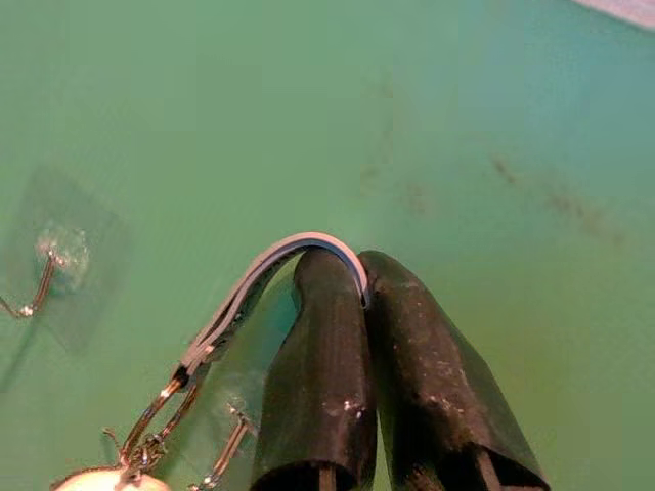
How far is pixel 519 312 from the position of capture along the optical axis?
10.0 cm

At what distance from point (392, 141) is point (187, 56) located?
0.234ft

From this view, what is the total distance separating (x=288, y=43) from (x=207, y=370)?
0.095m

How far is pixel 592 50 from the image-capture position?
96 mm

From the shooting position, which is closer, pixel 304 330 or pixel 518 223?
pixel 304 330

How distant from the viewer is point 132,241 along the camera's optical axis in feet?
0.447

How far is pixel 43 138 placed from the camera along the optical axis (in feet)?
0.486

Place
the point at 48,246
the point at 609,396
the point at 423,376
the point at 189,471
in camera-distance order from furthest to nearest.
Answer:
the point at 48,246 > the point at 189,471 > the point at 609,396 > the point at 423,376

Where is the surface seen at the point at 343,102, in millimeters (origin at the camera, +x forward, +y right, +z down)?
(114, 6, -38)

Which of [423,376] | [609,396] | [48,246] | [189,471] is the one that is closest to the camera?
[423,376]

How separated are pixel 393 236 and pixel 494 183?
28mm

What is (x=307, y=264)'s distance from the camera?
0.293 feet

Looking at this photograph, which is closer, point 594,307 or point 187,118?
point 594,307

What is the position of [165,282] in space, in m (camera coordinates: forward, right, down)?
(0.131, -0.049, 0.013)

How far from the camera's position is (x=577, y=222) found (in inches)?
3.83

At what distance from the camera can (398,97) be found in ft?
0.360

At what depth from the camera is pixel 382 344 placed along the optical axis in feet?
0.231

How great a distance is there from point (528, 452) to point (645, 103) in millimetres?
83

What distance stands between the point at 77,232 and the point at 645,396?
0.168 metres

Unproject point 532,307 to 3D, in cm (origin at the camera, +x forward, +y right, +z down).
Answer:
(9.9, 5.0, 1.6)

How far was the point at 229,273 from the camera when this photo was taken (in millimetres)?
124

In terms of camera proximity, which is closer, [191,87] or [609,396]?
[609,396]

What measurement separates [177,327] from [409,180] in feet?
0.268
